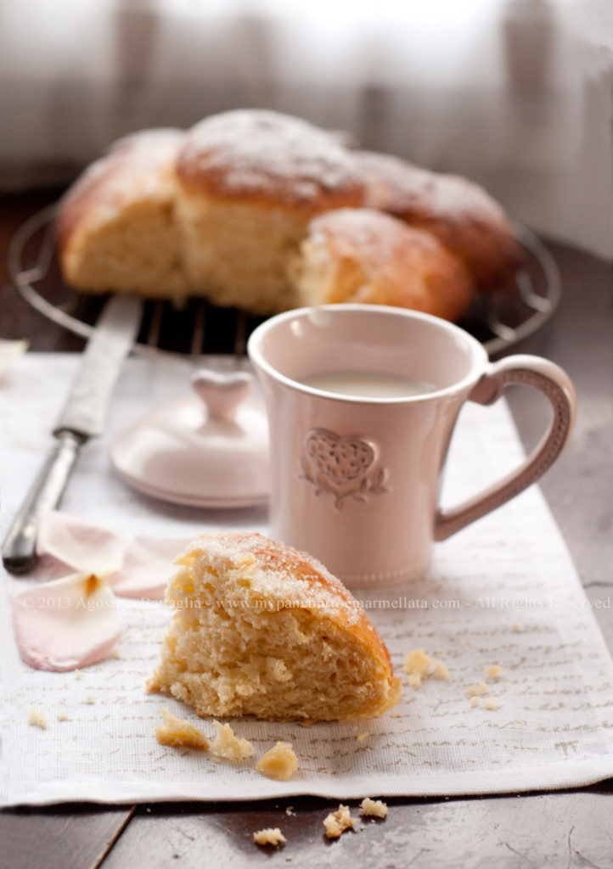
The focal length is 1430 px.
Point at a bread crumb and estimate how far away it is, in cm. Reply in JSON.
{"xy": [179, 732], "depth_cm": 48.9}
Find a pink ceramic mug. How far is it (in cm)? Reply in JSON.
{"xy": [381, 440], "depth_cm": 54.7}
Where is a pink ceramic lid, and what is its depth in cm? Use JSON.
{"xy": [201, 445], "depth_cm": 63.2}
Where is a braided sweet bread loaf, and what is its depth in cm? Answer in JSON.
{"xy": [266, 217], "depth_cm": 82.5}
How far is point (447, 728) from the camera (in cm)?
50.5
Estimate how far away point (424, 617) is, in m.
0.560
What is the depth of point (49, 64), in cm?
99.2
